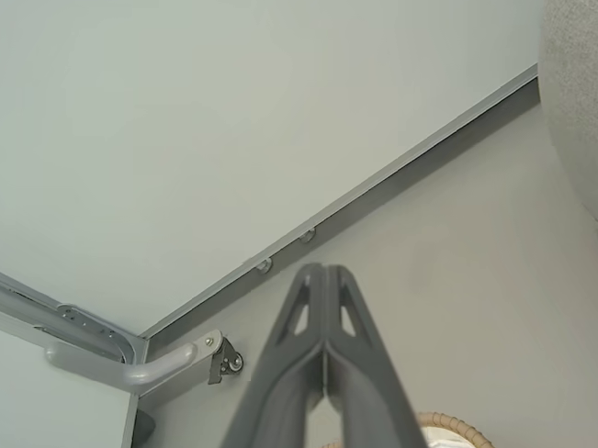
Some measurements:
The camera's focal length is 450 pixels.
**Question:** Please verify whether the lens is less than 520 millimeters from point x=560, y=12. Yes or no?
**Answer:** Yes

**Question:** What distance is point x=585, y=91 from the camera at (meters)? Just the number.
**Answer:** 0.277

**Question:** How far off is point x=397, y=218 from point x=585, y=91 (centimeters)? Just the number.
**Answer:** 45.7

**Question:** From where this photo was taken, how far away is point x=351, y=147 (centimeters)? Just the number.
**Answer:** 66.7

